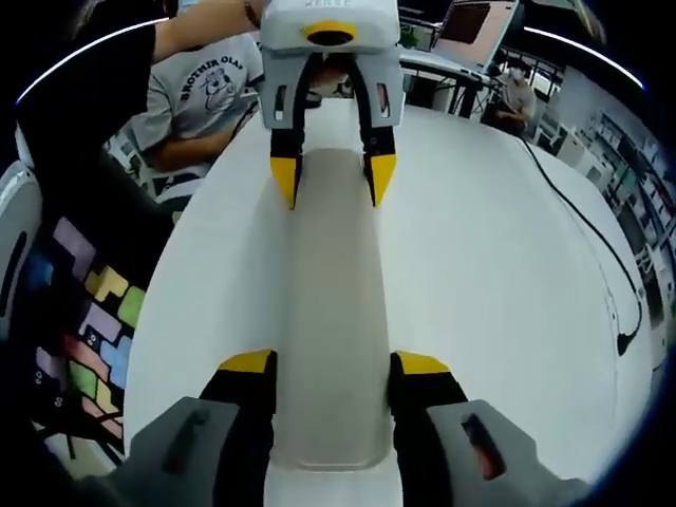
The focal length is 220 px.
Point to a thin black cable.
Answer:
[599,239]

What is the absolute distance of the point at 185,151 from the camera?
0.43m

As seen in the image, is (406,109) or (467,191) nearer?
(467,191)

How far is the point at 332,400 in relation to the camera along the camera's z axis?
80mm

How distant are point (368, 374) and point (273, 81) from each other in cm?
18.6

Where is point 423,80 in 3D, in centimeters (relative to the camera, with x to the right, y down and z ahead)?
(84.5, -167.2, 155.2)

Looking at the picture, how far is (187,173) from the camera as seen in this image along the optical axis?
0.44m

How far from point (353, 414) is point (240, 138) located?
0.35 m

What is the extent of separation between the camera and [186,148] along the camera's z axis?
43.5 centimetres

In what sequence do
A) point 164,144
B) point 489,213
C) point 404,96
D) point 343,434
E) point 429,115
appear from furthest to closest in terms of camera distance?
point 164,144
point 429,115
point 489,213
point 404,96
point 343,434

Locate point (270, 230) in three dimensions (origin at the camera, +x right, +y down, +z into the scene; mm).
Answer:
(-53, -19, 178)

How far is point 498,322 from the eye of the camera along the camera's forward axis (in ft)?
0.44

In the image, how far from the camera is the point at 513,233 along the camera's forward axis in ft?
0.60

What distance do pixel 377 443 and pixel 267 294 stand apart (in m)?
0.12

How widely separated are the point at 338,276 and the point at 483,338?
0.12m

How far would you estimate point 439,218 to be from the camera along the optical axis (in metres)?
0.19

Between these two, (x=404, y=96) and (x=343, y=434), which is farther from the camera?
(x=404, y=96)

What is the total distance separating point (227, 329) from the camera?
0.13 metres
